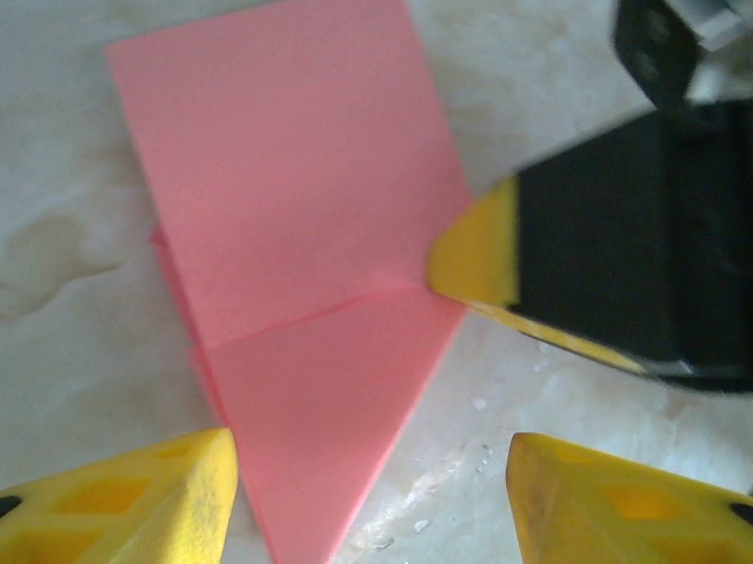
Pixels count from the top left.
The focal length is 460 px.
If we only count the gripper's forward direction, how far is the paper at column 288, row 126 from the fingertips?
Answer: 9.3 centimetres
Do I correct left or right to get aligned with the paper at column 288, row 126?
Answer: left
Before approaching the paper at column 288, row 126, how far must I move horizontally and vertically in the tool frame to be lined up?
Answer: 2.8 centimetres to the left and 5.2 centimetres up
